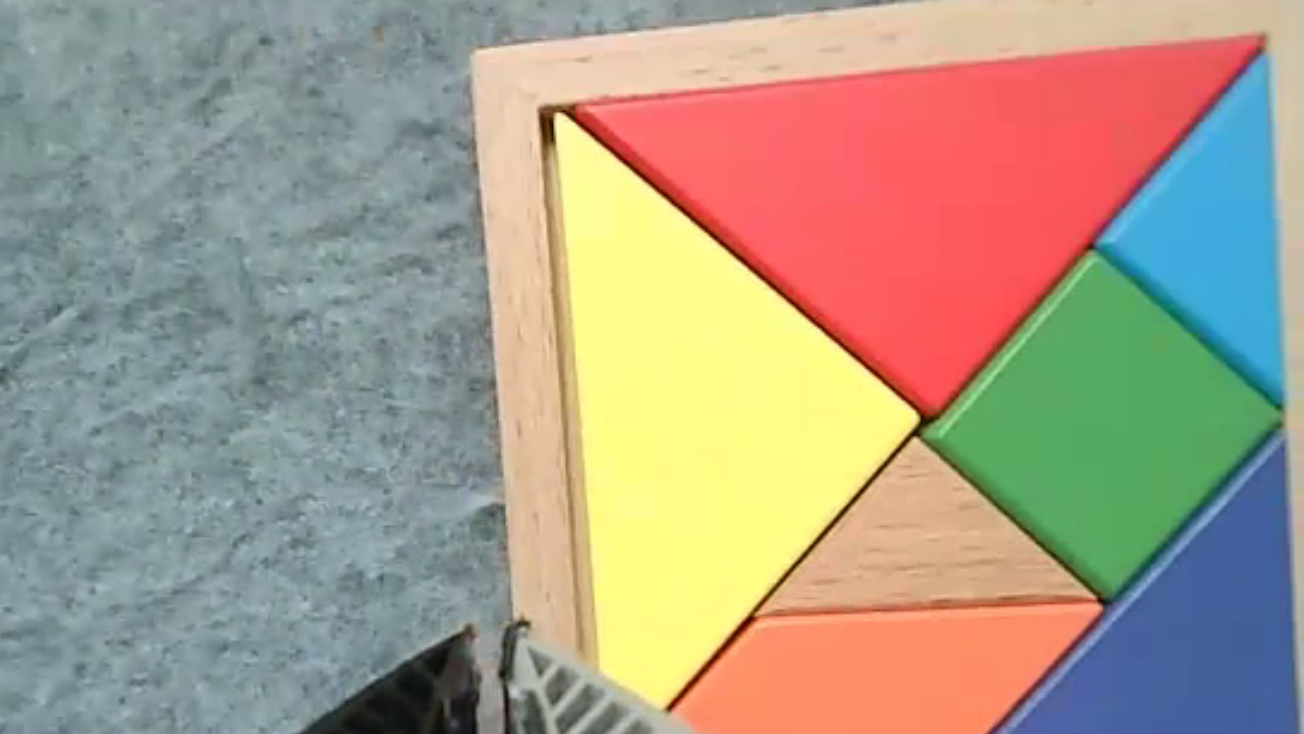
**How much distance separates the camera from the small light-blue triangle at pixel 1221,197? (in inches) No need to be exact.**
I'd estimate 6 inches.

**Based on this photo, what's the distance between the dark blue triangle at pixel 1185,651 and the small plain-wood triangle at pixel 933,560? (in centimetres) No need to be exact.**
Just about 4 centimetres.

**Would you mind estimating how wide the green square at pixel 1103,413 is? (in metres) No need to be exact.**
It's about 0.03 metres across.

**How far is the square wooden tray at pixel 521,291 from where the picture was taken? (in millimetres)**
Close to 160 millimetres.

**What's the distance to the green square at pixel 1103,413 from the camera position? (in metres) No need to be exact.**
Roughly 0.15 metres from the viewpoint.

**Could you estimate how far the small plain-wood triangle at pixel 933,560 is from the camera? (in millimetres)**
It's 153 millimetres away.

